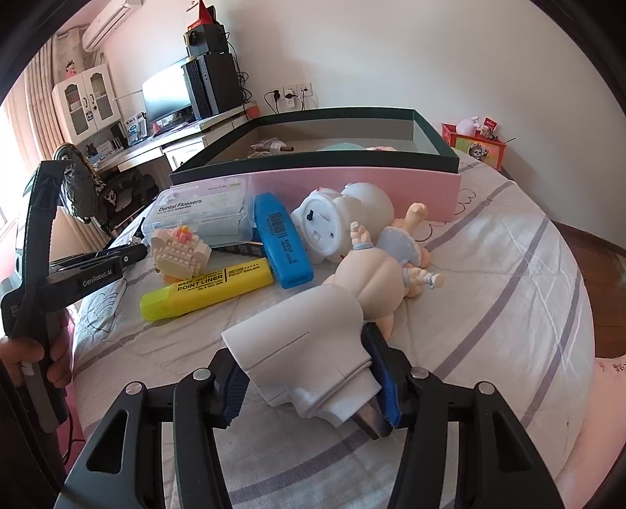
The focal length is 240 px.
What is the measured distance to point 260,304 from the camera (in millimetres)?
151

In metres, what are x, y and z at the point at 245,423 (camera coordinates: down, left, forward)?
(0.075, 0.030, 0.097)

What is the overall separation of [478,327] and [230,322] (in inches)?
5.91

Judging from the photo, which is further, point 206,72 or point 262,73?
point 262,73

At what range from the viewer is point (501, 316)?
11.1 cm

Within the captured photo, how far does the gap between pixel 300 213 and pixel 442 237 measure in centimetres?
11.1

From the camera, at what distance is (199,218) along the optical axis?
0.507 feet

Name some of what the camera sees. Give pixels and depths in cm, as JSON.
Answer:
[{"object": "pink box", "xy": [417, 194], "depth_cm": 17.3}, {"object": "white plug adapter", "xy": [308, 348], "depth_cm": 8.2}]

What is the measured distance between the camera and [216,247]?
7.01 inches

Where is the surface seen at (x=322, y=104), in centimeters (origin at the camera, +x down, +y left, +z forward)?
(-93.1, -7.8, 114.3)

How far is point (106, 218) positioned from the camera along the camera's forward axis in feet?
4.076

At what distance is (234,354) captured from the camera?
77 mm

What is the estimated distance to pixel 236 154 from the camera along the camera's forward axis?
32.7 centimetres

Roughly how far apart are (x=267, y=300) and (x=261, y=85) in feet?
4.916

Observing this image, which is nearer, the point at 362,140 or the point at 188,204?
the point at 188,204

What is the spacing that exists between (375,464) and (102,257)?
10.50 inches

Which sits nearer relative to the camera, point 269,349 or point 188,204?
point 269,349

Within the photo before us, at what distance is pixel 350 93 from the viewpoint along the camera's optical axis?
105.4 centimetres
